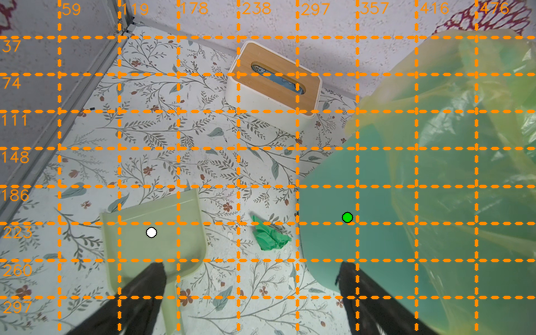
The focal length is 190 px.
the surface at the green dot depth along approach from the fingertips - 3.9in.
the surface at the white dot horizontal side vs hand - Left.
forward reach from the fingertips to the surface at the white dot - 5.6in.
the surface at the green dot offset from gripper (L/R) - Right: 4.3in.
